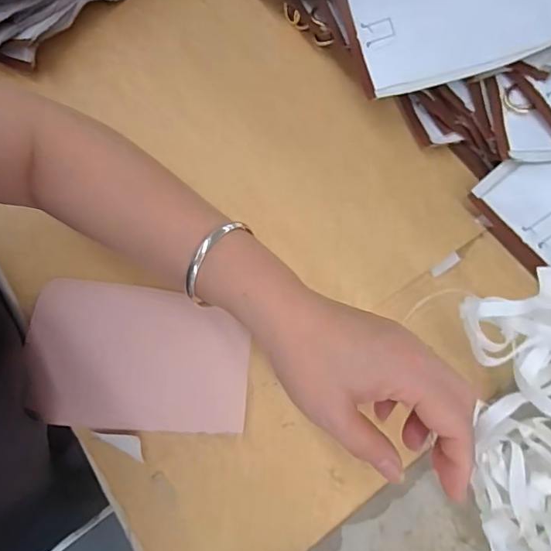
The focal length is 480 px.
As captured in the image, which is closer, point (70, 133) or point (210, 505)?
point (70, 133)

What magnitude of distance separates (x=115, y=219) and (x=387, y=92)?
0.906 ft

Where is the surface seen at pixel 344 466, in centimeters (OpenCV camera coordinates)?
(5.0, 14.3, 37.7)

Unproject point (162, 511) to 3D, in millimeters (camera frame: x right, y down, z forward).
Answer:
(-84, 172, 349)

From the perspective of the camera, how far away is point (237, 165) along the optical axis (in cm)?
46.1

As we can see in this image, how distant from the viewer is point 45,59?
0.464 meters

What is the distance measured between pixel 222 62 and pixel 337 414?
375 millimetres

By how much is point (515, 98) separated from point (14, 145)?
0.403 metres

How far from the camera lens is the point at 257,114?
465 mm

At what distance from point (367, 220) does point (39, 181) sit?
11.23 inches

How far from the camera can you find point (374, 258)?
1.446 feet

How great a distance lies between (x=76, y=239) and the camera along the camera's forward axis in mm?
401

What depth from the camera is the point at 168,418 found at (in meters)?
0.359

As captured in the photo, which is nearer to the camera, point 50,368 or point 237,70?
point 50,368

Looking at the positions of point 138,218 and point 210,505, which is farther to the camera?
point 210,505

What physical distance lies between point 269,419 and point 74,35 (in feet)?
1.408

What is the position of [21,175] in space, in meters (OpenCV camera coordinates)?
(-0.162, -0.064, 0.284)

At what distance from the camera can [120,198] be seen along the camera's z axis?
0.280 meters

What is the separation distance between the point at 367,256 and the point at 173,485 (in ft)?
0.819

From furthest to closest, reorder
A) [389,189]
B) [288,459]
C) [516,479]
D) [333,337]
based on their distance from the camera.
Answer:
[389,189] → [288,459] → [516,479] → [333,337]

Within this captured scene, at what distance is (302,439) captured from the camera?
38.1 centimetres

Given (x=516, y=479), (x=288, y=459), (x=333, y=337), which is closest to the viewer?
(x=333, y=337)

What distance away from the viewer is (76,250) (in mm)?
404
